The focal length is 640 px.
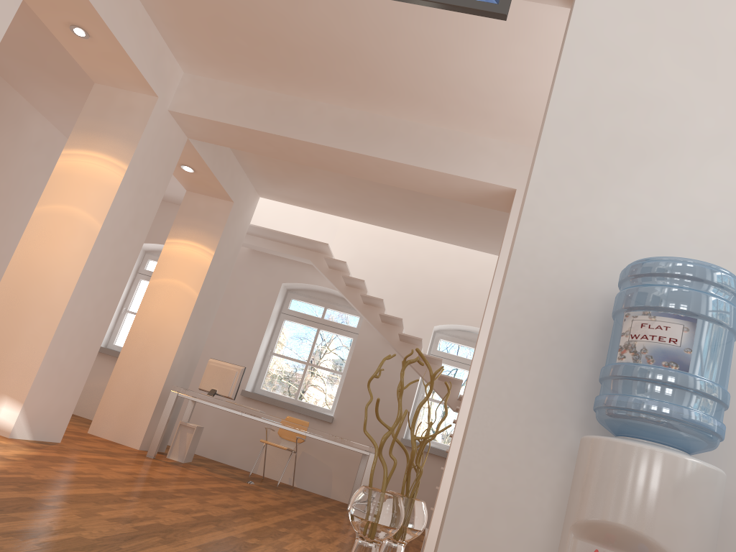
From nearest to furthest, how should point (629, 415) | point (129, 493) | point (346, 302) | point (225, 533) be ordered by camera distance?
point (629, 415) → point (225, 533) → point (129, 493) → point (346, 302)

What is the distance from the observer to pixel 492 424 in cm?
228

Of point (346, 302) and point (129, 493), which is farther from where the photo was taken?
point (346, 302)

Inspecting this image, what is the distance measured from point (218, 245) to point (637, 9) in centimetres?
567

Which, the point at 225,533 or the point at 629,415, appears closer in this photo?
the point at 629,415

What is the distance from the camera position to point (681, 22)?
269cm

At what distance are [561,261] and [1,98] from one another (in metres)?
7.14

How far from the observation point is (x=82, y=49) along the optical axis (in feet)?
16.7

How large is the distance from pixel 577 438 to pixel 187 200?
6373mm

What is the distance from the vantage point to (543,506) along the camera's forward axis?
2.18 meters

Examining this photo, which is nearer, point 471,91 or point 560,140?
point 560,140

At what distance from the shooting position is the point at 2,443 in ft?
14.4

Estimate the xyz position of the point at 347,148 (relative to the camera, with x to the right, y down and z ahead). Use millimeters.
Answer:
(-174, -1087, 5429)

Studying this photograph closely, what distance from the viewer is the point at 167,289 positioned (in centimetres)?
738

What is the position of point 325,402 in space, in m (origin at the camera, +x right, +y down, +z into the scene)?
(-0.71, 2.16, 10.83)

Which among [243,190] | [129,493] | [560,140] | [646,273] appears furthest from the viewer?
[243,190]

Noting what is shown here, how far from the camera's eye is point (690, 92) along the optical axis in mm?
2596

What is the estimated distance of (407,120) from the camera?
5.45m

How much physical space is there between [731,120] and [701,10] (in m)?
0.53

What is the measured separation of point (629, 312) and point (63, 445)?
4891mm

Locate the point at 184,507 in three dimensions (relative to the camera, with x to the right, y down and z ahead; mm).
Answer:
(-1188, 1495, 4122)

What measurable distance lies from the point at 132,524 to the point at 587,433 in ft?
7.34

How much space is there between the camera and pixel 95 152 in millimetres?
5419
